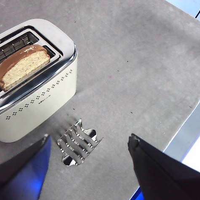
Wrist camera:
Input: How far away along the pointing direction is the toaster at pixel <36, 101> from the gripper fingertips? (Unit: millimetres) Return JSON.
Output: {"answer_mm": 256}
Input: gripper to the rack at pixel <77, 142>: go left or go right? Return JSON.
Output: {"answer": "left"}
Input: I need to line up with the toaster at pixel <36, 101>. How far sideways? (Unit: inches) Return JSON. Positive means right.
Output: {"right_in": -4.3}
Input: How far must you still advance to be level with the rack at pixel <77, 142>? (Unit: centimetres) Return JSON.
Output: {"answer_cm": 32.1}
